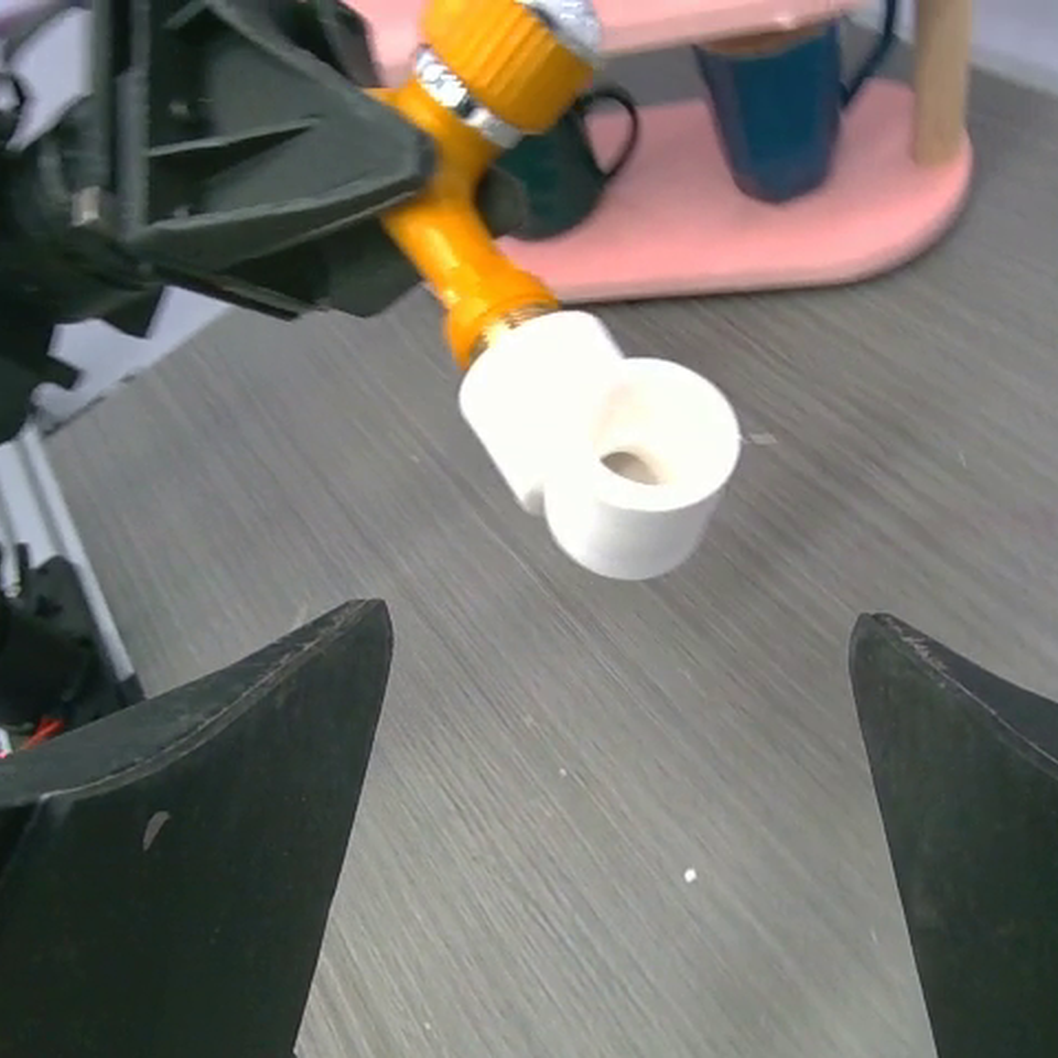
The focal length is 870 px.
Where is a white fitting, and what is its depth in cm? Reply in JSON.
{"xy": [616, 446], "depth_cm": 16.7}
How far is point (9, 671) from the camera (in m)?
0.478
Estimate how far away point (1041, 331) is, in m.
0.480
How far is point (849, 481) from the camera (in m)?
0.464
